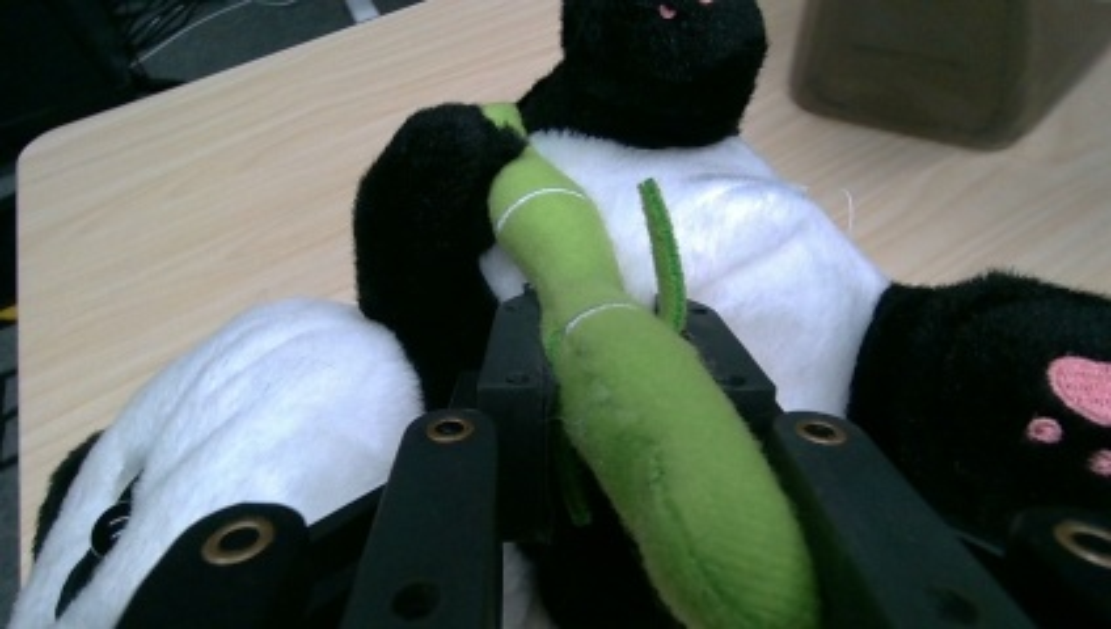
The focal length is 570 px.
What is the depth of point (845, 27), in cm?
28.0
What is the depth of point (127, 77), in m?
1.399
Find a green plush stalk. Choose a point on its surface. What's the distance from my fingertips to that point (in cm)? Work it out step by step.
Where the fingertips would meet: pixel (607, 347), depth: about 11.2 cm
Green plush stalk: pixel (659, 433), depth: about 6.6 cm
Forward = object depth - fingertip depth = 6.6 - 11.2 = -4.6 cm
Right of the fingertips: about 0.2 cm
Down from the fingertips: about 0.7 cm
Distance = sqrt(forward^2 + right^2 + down^2) = sqrt((-4.6)^2 + 0.2^2 + 0.7^2) = 4.7 cm
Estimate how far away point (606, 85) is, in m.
0.126
